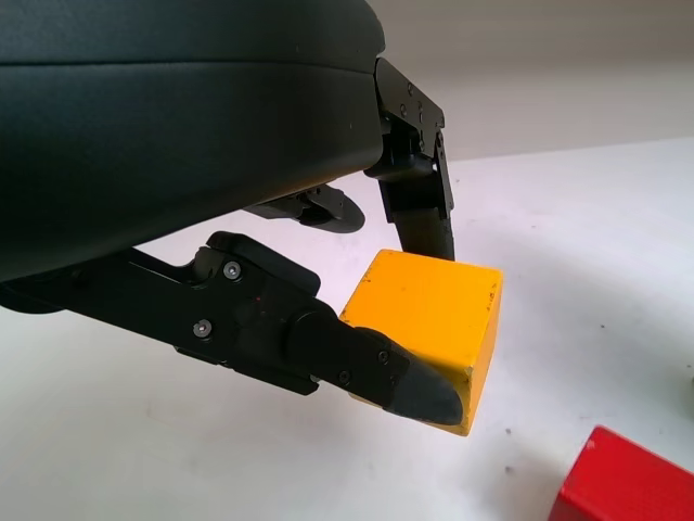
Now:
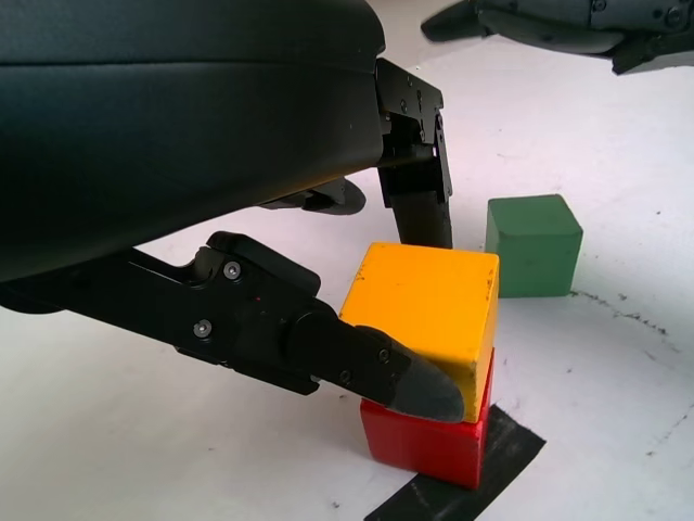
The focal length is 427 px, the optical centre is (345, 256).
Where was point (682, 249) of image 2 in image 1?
out of view
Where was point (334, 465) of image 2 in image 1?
out of view
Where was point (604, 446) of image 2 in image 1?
out of view
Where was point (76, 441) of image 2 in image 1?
[247, 413]
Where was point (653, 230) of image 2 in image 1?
out of view
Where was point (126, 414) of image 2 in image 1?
[290, 406]
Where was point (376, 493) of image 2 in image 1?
out of view
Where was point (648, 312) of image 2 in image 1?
out of view
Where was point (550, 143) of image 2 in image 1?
out of view
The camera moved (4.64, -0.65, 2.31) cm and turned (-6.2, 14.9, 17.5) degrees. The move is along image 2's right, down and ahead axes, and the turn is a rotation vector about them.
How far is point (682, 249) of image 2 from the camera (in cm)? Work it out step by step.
Same point in image 1: out of view, so can't triangulate
Depth by eye: about 27.0 cm
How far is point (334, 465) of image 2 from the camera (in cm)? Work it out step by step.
Same point in image 1: out of view, so can't triangulate
Depth by eye: about 20.5 cm
